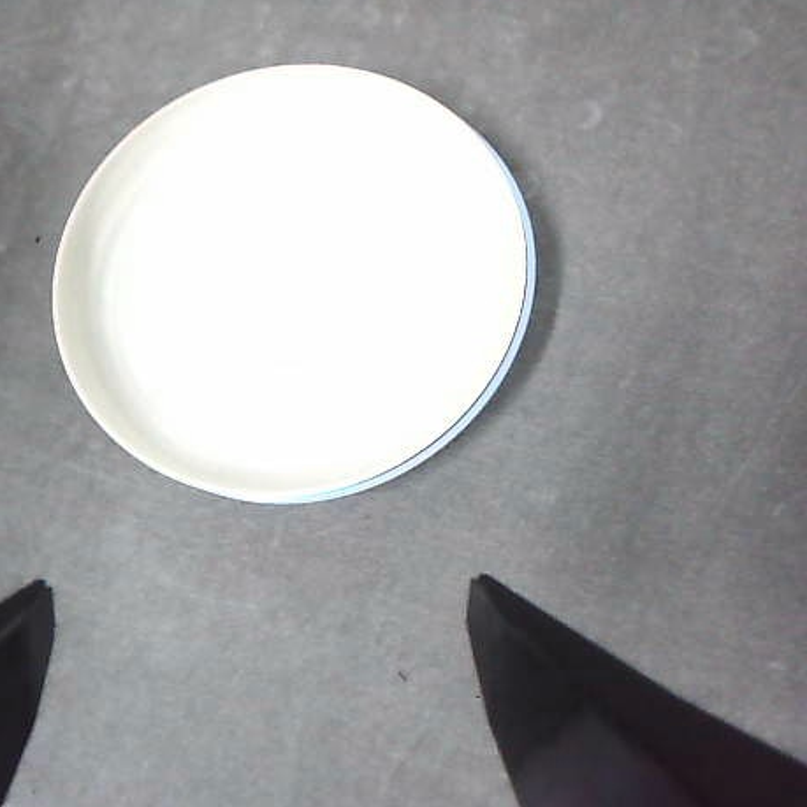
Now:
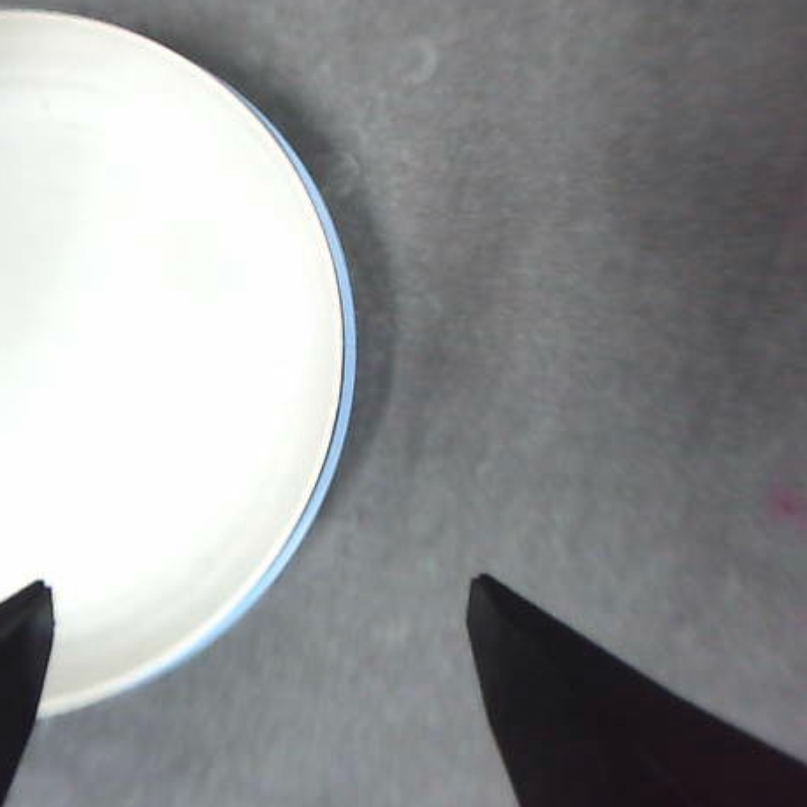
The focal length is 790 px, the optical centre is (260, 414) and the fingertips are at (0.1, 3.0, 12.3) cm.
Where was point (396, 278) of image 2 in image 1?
[563, 254]
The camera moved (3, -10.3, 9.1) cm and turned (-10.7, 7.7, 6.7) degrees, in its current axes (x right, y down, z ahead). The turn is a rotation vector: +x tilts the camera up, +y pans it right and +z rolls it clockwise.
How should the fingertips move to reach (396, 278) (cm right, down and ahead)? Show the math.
Match in image 1: (563, 254)
Lens distortion: small
Without the rotation = (563, 254) rotated by (10.7, -7.7, -6.7) degrees = (431, 73)
Parallax in y = 73 − 278 = -205 px
Pixels from centre = 73 − 414 = -341 px
Depth = (focal length × move down − pixels from centre × move ahead) / parallax = (790 × (-10.3) − (-341) × 9.1) / (-205) = (-8137 − (-3103.1)) / (-205) = -5033.9 / (-205) = 24.6 cm
Right of the camera = (x − centre x) × depth / focal length = (396 − 260) × 24.6 / 790 = 4.2 cm
Down from the camera = (y − centre y) × depth / focal length = (278 − 414) × 24.6 / 790 = -4.2 cm
From the fingertips = (right, down, depth) − fingertips = (4.2, -4.2, 24.6) − (0.1, 3.0, 12.3) = (4.1, -7.2, 12.3) cm
Between the fingers? no
